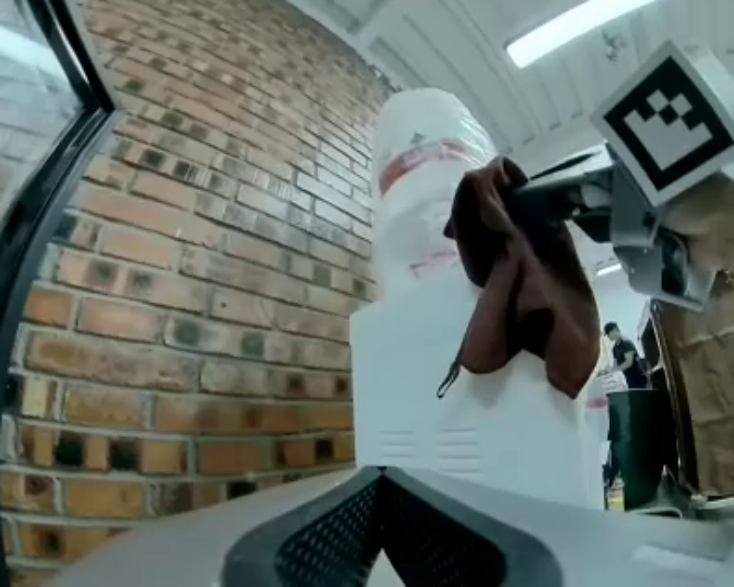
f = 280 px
Question: Estimate how far from the lens the surface at column 246, row 110 is. [m]
Answer: I'd say 0.62 m.

Question: Estimate how far from the lens the surface at column 199, row 264 is. [m]
Answer: I'd say 0.43 m.

Question: Estimate how far from the lens the surface at column 452, row 90 is. [m]
Answer: I'd say 1.86 m.

Question: Estimate how far from the lens the surface at column 203, row 437 is. [m]
Answer: I'd say 0.34 m.

